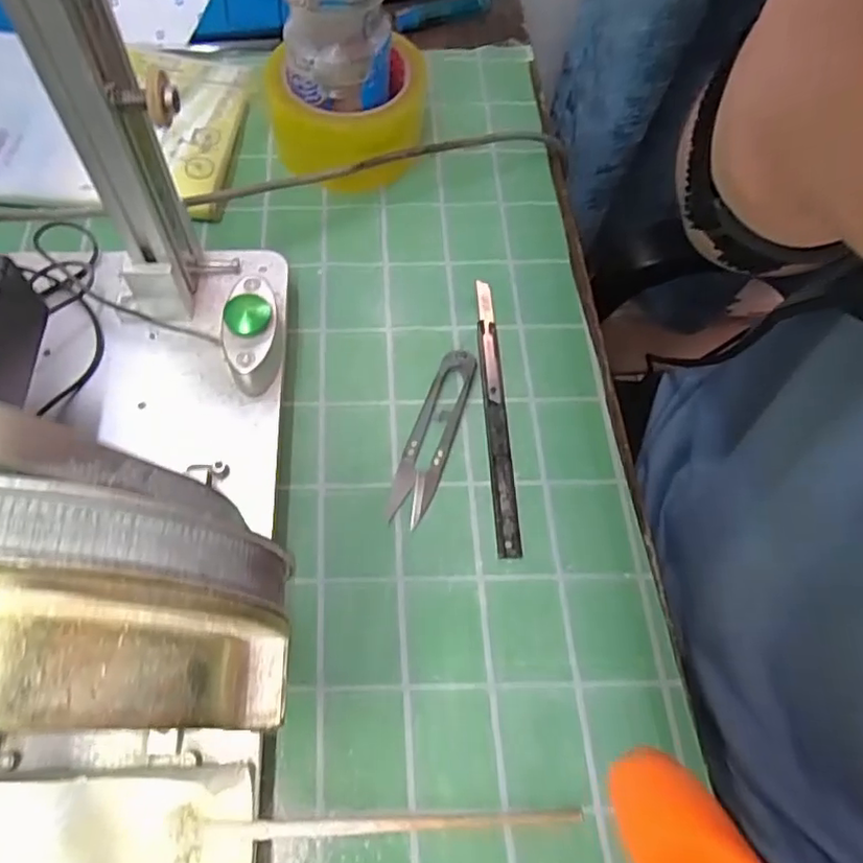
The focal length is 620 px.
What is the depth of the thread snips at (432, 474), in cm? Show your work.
Edge pixels: (472, 355), (410, 528)
Physical size parallel to the image plane ≈ 9.7 cm
Size in the image = √((472 - 410)² + (528 - 355)²) = 184 px
Distance = focal length × physical size / size in the image = 620 × 9.7 / 184 = 32.7 cm
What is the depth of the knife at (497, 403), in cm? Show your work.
Edge pixels: (482, 281), (510, 558)
Physical size parallel to the image plane ≈ 15.0 cm
Size in the image = √((510 - 482)² + (558 - 281)²) = 278 px
Distance = focal length × physical size / size in the image = 620 × 15.0 / 278 = 33.5 cm
